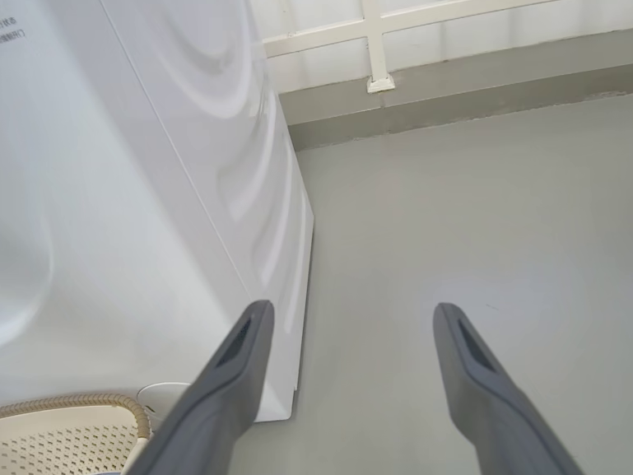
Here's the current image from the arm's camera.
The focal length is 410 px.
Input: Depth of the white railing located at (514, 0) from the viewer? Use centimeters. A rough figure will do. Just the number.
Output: 80
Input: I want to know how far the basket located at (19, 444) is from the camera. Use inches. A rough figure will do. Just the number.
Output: 17
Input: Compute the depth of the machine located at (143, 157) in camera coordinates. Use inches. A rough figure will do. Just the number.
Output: 10
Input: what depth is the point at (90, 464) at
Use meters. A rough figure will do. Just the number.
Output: 0.47
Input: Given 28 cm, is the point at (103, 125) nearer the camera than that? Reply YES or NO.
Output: YES
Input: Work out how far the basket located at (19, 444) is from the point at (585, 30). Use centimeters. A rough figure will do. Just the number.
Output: 125
